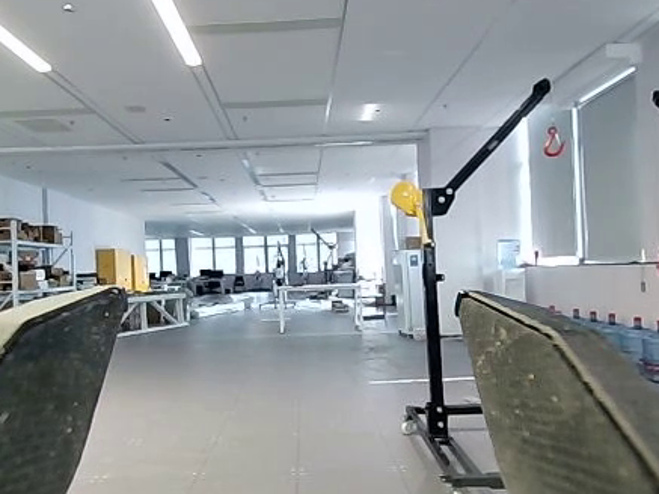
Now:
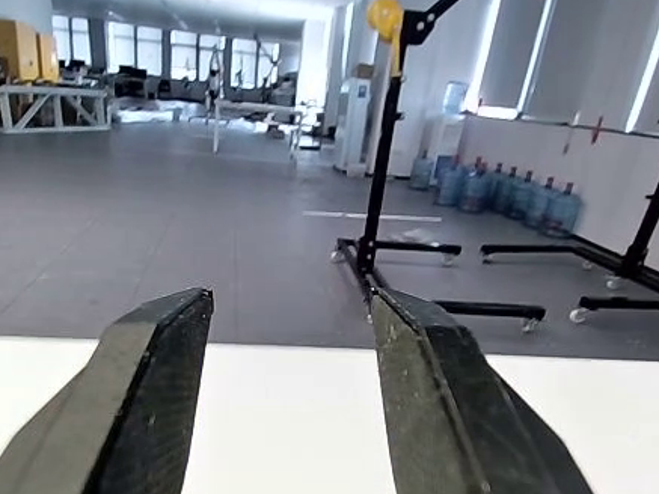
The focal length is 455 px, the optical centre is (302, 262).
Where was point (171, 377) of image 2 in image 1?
on the gripper
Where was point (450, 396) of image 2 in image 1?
on the gripper
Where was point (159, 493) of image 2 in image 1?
on the gripper
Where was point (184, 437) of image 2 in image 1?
on the gripper
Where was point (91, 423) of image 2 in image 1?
on the gripper
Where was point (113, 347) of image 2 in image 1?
on the gripper
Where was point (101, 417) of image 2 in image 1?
on the gripper
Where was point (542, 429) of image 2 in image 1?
on the gripper
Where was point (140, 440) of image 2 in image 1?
on the gripper
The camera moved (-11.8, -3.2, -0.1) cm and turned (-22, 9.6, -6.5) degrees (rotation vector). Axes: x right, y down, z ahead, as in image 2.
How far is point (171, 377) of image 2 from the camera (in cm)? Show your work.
Match in image 1: it moves with the camera, so can't triangulate
Estimated depth: about 7.5 cm
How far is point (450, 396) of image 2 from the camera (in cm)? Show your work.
Match in image 1: it moves with the camera, so can't triangulate
Estimated depth: about 6.3 cm
